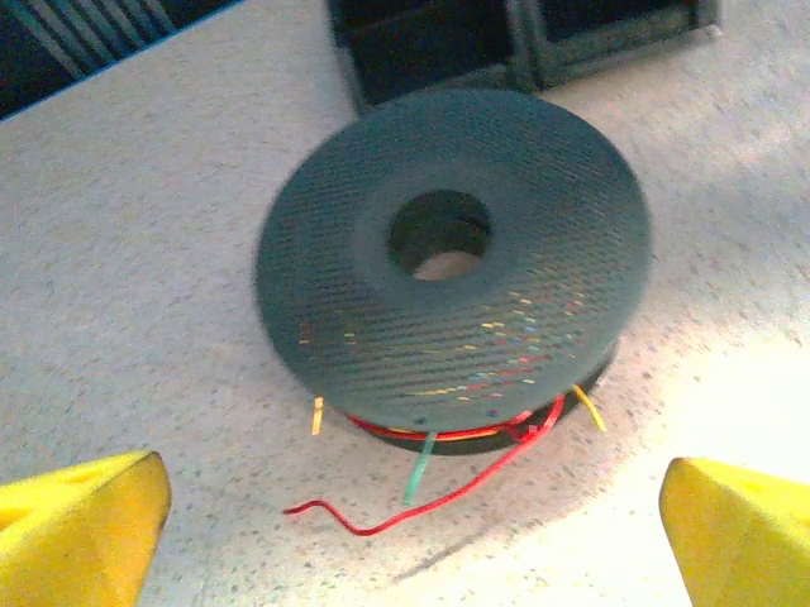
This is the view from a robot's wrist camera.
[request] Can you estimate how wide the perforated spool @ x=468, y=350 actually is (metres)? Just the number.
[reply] 0.191
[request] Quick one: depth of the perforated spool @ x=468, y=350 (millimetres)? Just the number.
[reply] 217
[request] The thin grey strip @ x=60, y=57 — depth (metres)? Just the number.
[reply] 0.507
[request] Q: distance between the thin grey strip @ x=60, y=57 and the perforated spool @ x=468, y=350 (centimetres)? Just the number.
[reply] 55.7
